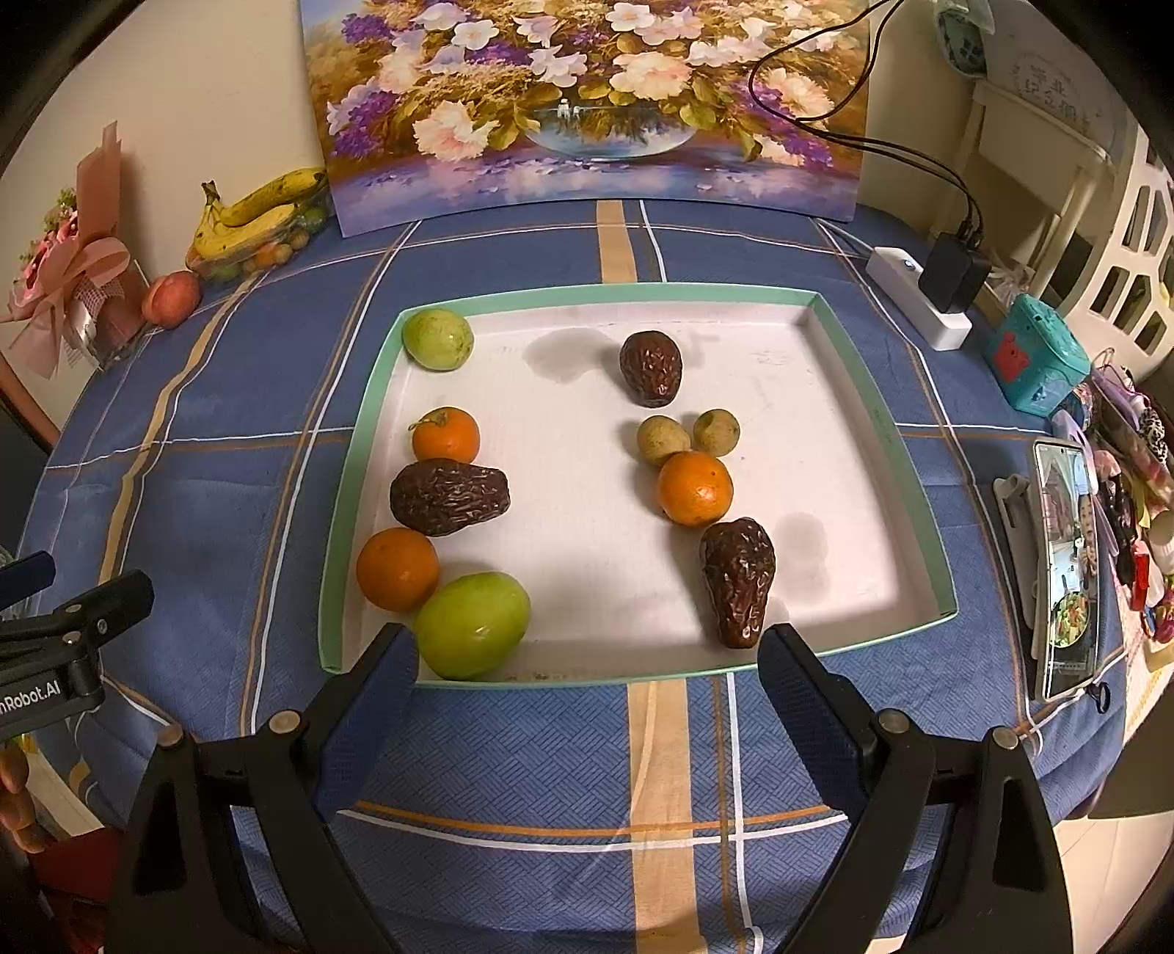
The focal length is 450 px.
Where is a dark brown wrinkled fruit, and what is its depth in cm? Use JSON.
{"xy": [438, 494], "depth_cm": 19.4}
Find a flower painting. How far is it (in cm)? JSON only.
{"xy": [569, 120], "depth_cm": 31.9}
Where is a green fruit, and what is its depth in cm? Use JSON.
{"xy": [470, 624], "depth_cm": 16.3}
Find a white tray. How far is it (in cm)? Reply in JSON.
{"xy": [821, 468], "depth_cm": 22.5}
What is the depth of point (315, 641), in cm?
19.1
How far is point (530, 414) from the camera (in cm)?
24.9
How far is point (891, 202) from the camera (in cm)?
40.4
